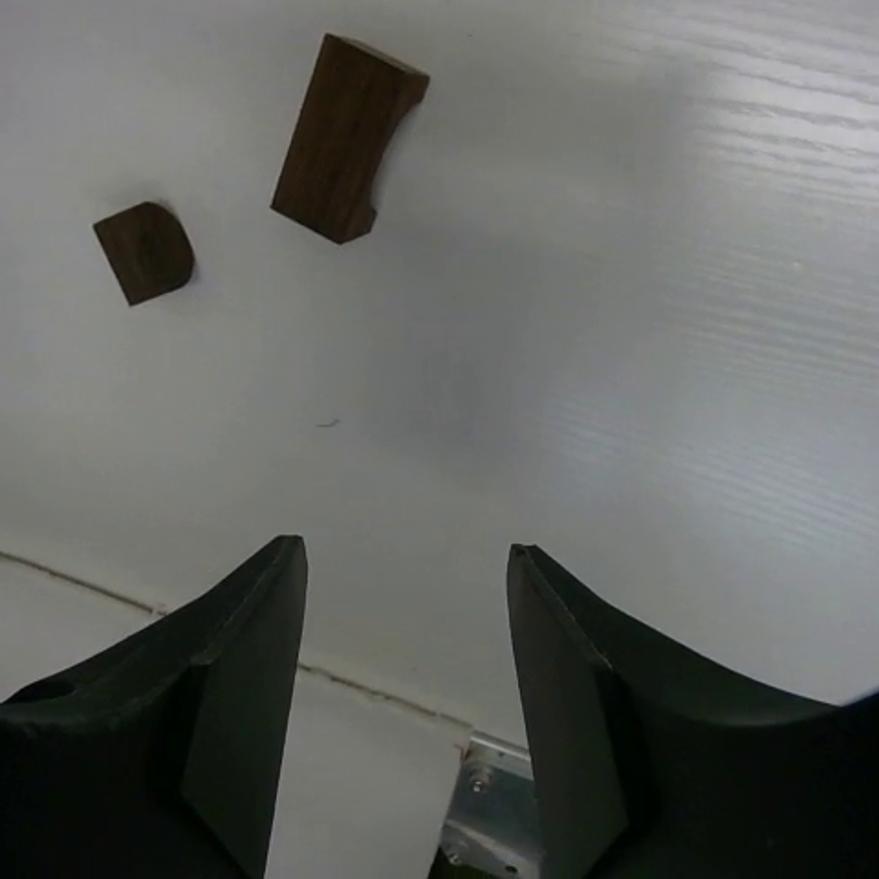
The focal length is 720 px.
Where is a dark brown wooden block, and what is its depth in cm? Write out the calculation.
Position in the image: (361, 92)
Edges: (310, 228), (379, 53)
Apparent size = sqrt((379 - 310)^2 + (228 - 53)^2) = 188 px
True size: about 5.9 cm
Depth = focal length * true size / apparent size = 720 * 5.9 / 188 = 22.6 cm
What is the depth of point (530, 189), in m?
0.251
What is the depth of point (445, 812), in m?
0.377
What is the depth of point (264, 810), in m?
0.109
